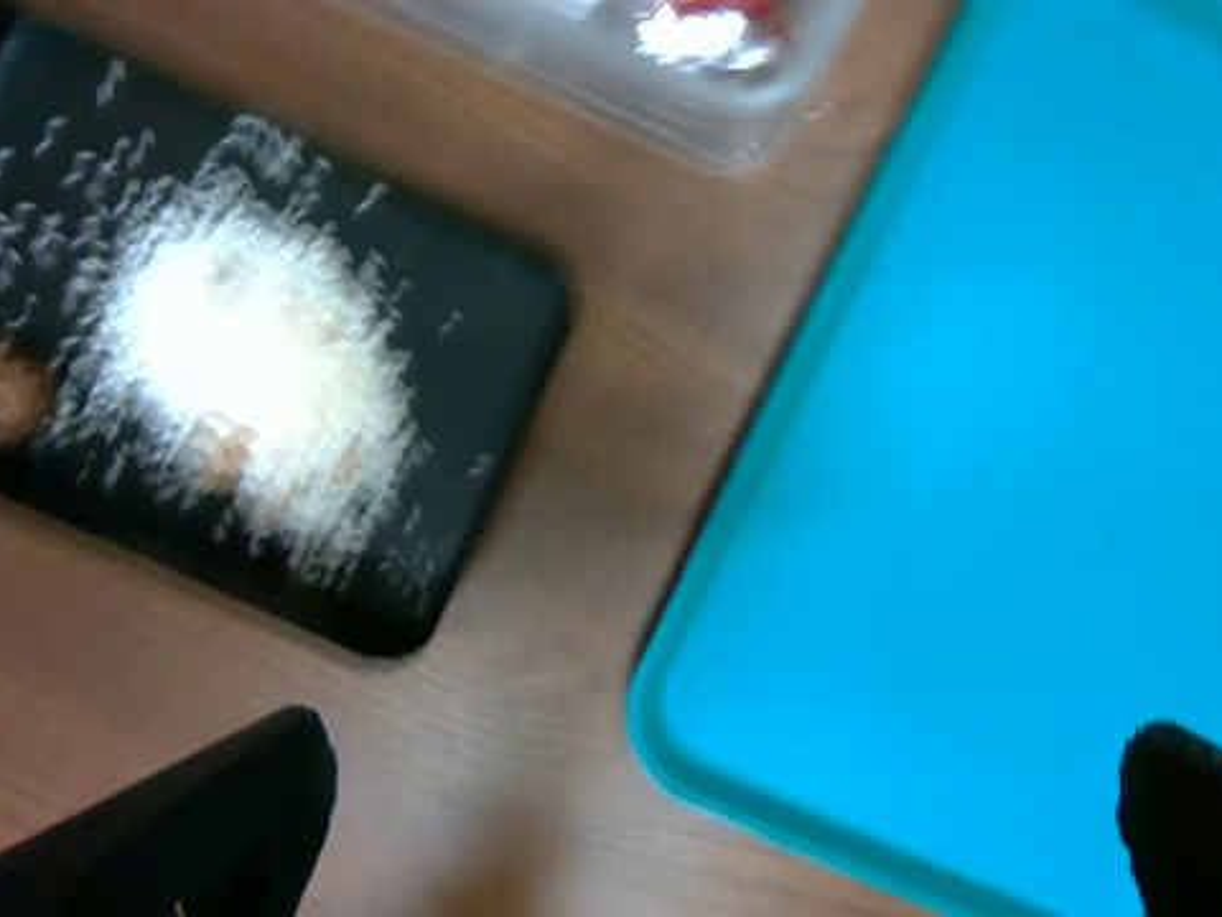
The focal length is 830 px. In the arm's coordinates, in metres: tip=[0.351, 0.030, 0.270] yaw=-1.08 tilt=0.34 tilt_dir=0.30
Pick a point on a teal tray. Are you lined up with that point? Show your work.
Teal tray: at (1162, 378)
Where the gripper would land: (689, 464)
Error right in the image ≈ 0.214 m
Error up in the image ≈ 0.040 m
Image right, in the arm's axes = (cos(yaw), sin(yaw)) = (cos(-1.08), sin(-1.08)) = (0.471, -0.882)
Image up, in the arm's axes = (-sin(yaw), cos(yaw)) = (0.882, 0.471)
Move = error right × image right + error up × image up = 0.214 × (0.471, -0.882) + 0.040 × (0.882, 0.471) = (0.136, -0.170) m
New position = tip + move = (0.351, 0.030) + (0.136, -0.170) = (0.487, -0.140) m
Length of the move = √(0.136² + (-0.170)²) = 0.218 m
Lined up (within 0.02 m)? 0.218 ≥ 0.02, so no
